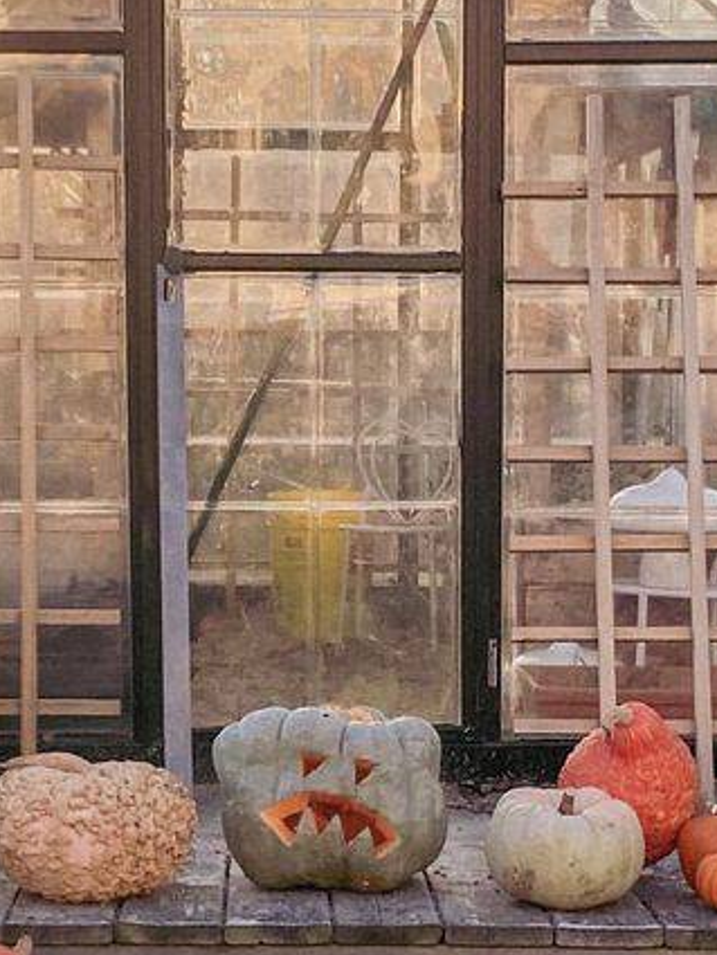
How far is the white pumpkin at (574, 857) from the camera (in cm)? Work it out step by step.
Edge pixels: (484, 850), (644, 850)
Actual size ≈ 32.5 cm
Size in pixels = 644 - 484 = 160 px
Focal length ≈ 1920 px
Depth = focal length · actual size / size in pixels = 1920 · 32.5 / 160 = 390.0 cm
